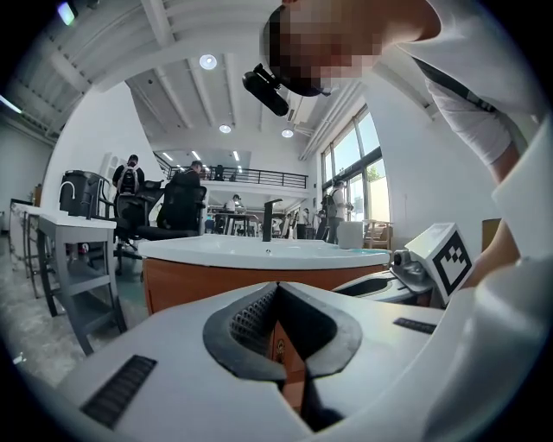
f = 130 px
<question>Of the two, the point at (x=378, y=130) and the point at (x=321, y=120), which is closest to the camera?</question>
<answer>point at (x=378, y=130)</answer>
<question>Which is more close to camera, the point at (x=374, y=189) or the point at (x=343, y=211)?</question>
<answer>point at (x=343, y=211)</answer>
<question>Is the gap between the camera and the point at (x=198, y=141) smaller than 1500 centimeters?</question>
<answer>yep</answer>
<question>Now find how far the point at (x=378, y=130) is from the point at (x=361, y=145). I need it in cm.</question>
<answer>112</answer>
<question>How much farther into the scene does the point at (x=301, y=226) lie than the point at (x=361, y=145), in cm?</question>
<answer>284</answer>
